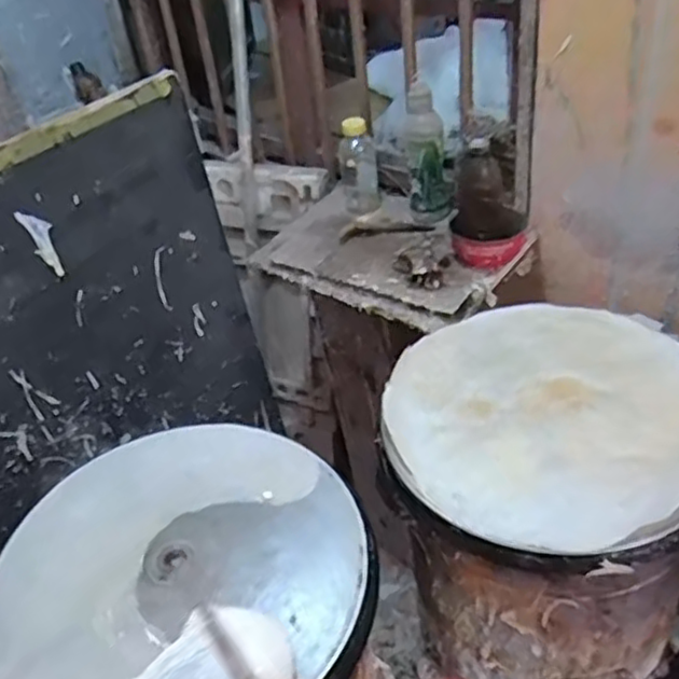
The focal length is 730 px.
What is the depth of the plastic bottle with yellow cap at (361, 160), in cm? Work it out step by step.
Opposite edges: (351, 116), (365, 215)
Physical span ≈ 18.6 cm
Span in the image = √((365 − 351)² + (215 − 116)²) = 100 px
Distance = focal length × physical span / span in the image = 730 × 18.6 / 100 = 135.8 cm
